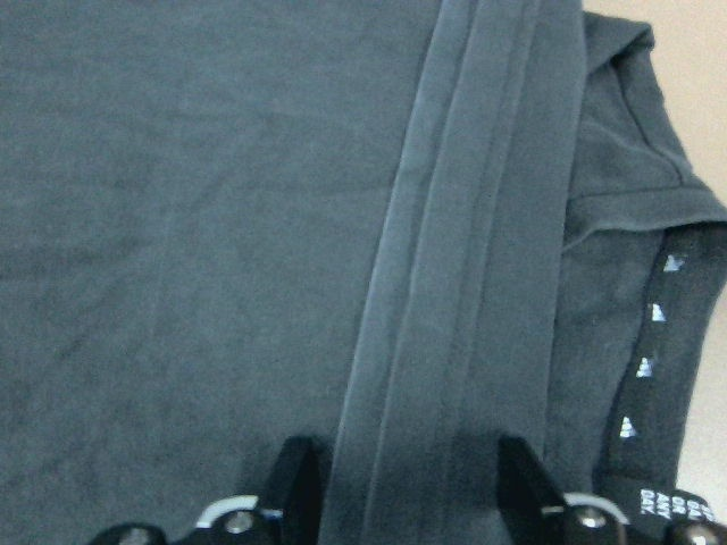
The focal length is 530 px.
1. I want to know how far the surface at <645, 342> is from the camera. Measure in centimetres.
Approximately 18.2 cm
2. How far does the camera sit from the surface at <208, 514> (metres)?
Approximately 0.118 m
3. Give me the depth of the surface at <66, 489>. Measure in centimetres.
Approximately 15.2 cm
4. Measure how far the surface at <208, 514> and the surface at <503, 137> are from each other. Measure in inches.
Approximately 6.0 in
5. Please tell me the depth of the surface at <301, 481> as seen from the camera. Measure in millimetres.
Approximately 141 mm
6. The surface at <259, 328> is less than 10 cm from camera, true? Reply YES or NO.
NO
